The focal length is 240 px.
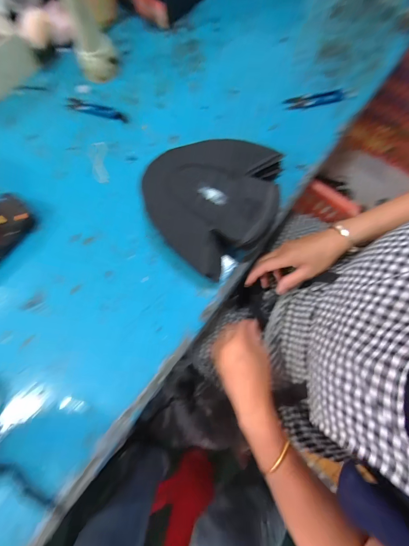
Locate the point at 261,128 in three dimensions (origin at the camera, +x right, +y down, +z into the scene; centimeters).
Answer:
(10.3, -25.9, 43.0)

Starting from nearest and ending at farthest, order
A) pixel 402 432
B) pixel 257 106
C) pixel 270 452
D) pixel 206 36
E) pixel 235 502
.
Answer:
1. pixel 402 432
2. pixel 270 452
3. pixel 257 106
4. pixel 206 36
5. pixel 235 502

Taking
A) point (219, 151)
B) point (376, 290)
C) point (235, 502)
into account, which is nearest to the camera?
point (376, 290)

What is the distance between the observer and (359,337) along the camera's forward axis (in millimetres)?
219

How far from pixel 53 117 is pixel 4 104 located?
0.10 m

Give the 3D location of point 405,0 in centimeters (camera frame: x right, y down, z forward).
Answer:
(42.0, -57.1, 50.0)

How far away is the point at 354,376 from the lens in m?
0.20

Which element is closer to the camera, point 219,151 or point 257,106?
point 219,151

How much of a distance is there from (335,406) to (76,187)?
0.47 meters

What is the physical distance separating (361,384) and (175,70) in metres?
0.57

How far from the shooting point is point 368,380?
0.19m

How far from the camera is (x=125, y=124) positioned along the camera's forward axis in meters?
0.42

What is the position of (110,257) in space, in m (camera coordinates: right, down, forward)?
(-0.146, -0.024, 0.371)

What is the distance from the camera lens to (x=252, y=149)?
13.75 inches

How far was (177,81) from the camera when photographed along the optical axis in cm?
44.8

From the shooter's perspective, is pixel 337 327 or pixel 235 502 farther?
pixel 235 502

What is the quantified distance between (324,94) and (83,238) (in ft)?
1.62

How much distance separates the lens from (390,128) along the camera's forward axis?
74.7cm

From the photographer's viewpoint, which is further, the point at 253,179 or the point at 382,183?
the point at 382,183

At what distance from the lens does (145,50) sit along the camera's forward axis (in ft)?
1.51

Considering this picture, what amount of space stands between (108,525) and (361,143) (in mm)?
1288

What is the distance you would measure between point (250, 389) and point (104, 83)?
57.5cm

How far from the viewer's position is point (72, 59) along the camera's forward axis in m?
0.45
